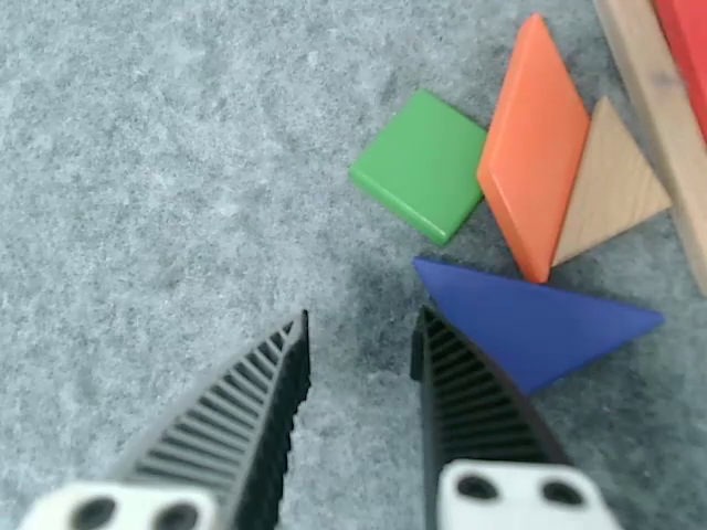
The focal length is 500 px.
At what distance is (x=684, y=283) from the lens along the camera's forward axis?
0.414 ft

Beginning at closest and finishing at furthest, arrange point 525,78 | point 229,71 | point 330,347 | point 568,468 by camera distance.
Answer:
point 568,468
point 525,78
point 330,347
point 229,71

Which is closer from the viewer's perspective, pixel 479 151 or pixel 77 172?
pixel 479 151

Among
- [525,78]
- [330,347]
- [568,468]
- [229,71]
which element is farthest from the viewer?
[229,71]

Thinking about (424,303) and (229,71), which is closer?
(424,303)

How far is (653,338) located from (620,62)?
0.073 m

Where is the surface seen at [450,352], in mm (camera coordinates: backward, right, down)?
(-111, 24, 21)

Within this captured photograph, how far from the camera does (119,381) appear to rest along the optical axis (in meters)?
0.157

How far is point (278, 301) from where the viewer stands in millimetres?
149

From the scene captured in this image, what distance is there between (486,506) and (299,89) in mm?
128

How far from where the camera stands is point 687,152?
123mm

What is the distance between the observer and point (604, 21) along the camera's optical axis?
0.138m

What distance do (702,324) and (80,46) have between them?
213 millimetres

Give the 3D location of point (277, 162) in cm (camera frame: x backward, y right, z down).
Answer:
(-15.5, -2.0, -3.0)

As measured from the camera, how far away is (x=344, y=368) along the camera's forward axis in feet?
0.464

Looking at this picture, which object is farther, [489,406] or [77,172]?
[77,172]

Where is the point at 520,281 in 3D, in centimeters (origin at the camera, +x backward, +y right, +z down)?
(-12.4, 4.4, 0.5)

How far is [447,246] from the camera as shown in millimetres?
140

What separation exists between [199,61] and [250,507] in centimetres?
14.1

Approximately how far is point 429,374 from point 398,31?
0.343ft

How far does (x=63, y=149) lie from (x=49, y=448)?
10.0 centimetres

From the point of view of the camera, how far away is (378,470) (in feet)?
0.443

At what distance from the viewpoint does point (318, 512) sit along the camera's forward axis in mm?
137
